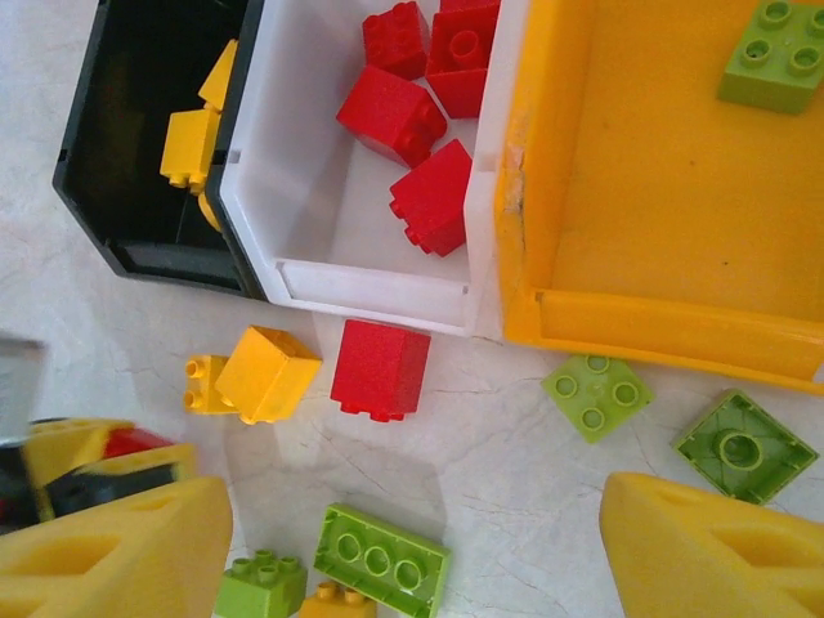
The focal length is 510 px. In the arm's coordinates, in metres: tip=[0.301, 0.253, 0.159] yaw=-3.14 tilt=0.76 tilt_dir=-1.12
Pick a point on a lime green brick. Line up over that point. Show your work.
Lime green brick: at (774, 71)
Spot straight below the gripper: (537, 452)
Error right in the picture ≈ 0.101 m
Error up in the picture ≈ 0.143 m
Picture right, in the arm's axes = (cos(yaw), sin(yaw)) = (cos(-3.14), sin(-3.14)) = (-1.000, -0.002)
Picture up, in the arm's axes = (-sin(yaw), cos(yaw)) = (0.002, -1.000)
Move = error right · picture right + error up · picture up = 0.101 · (-1.000, -0.002) + 0.143 · (0.002, -1.000) = (-0.101, -0.143) m
Target = tip + move = (0.301, 0.253) + (-0.101, -0.143) = (0.200, 0.110) m
Distance to move = √((-0.101)² + (-0.143)²) = 0.175 m
Lined up before the move (within 0.02 m)? 0.175 ≥ 0.02, so no
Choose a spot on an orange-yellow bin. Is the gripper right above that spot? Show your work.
Orange-yellow bin: at (659, 206)
Spot straight below the gripper: (537, 452)
Error right in the picture ≈ 0.059 m
Error up in the picture ≈ 0.104 m
Picture right, in the arm's axes = (cos(yaw), sin(yaw)) = (cos(-3.14), sin(-3.14)) = (-1.000, -0.002)
Picture up, in the arm's axes = (-sin(yaw), cos(yaw)) = (0.002, -1.000)
Move = error right · picture right + error up · picture up = 0.059 · (-1.000, -0.002) + 0.104 · (0.002, -1.000) = (-0.059, -0.104) m
Target = tip + move = (0.301, 0.253) + (-0.059, -0.104) = (0.242, 0.149) m
Distance to move = √((-0.059)² + (-0.104)²) = 0.120 m
Lined up (within 0.02 m)? 0.120 ≥ 0.02, so no
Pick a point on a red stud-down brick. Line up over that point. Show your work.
Red stud-down brick: at (390, 112)
Spot straight below the gripper: (537, 452)
Error right in the picture ≈ -0.054 m
Error up in the picture ≈ 0.158 m
Picture right, in the arm's axes = (cos(yaw), sin(yaw)) = (cos(-3.14), sin(-3.14)) = (-1.000, -0.002)
Picture up, in the arm's axes = (-sin(yaw), cos(yaw)) = (0.002, -1.000)
Move = error right · picture right + error up · picture up = -0.054 · (-1.000, -0.002) + 0.158 · (0.002, -1.000) = (0.054, -0.158) m
Target = tip + move = (0.301, 0.253) + (0.054, -0.158) = (0.355, 0.095) m
Distance to move = √(0.054² + (-0.158)²) = 0.167 m
Lined up before the move (within 0.02 m)? 0.167 ≥ 0.02, so no
